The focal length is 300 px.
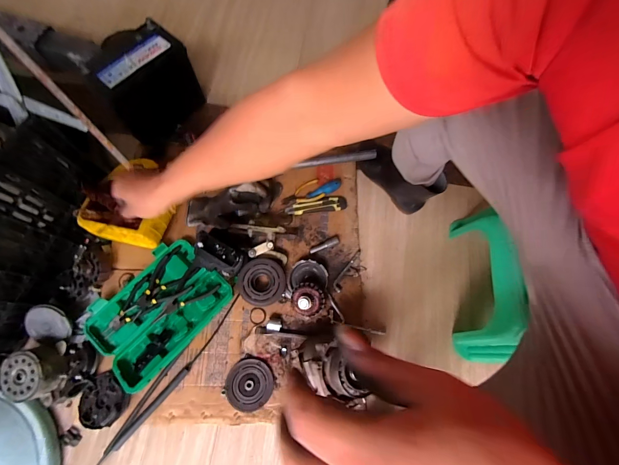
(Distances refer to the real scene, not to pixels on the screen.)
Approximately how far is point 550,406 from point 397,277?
477 mm

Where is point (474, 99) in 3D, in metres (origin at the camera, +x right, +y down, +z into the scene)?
(0.126, -0.101, 0.225)

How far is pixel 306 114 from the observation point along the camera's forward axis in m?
0.311

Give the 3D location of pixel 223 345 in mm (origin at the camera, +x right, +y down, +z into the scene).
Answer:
(-202, 265, 691)

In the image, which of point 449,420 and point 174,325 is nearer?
point 449,420

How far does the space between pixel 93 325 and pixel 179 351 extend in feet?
0.726

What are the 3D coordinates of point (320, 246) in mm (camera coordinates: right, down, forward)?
(28, 35, 764)

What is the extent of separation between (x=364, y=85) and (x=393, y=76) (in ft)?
0.157

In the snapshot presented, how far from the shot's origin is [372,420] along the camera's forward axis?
0.132 metres

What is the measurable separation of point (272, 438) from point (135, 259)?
0.534 meters

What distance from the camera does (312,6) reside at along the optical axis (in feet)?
3.784

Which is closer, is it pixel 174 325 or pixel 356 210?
pixel 174 325

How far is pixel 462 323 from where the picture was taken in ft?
2.397

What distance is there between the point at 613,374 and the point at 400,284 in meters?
0.470

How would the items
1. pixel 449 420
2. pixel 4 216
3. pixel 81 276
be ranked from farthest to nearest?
pixel 81 276, pixel 4 216, pixel 449 420

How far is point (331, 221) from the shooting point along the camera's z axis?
2.613 ft

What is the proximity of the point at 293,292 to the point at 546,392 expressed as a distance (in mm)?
484

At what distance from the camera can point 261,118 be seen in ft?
1.064

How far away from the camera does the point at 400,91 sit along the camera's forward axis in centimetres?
23.0

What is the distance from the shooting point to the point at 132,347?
26.65 inches

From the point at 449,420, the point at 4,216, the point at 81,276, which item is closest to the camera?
the point at 449,420

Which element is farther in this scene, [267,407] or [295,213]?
[295,213]

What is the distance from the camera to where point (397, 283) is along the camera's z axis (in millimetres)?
759
